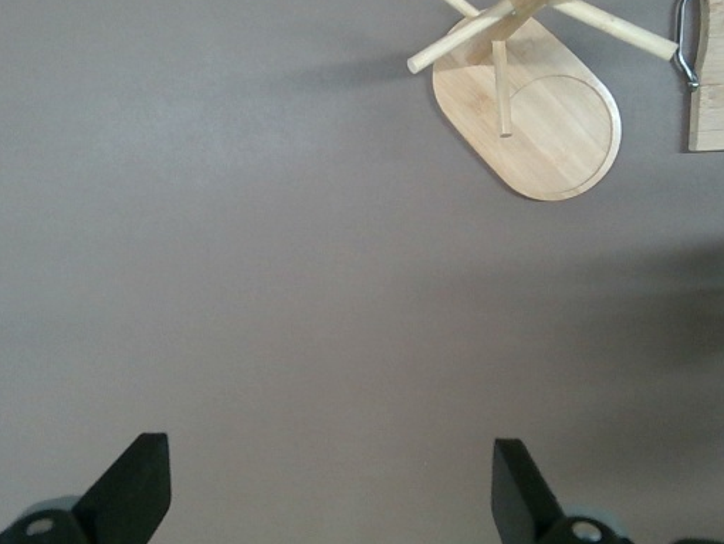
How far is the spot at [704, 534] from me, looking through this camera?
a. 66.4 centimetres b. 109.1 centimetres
a.
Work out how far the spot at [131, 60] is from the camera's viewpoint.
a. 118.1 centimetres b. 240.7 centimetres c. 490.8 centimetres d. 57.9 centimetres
d.
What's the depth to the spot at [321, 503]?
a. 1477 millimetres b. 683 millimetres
b.
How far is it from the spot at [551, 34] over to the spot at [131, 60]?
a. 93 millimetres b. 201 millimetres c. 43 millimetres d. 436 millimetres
d.
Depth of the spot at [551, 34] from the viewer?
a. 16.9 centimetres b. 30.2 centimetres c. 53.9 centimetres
c.
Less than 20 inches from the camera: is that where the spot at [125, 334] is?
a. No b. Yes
a.
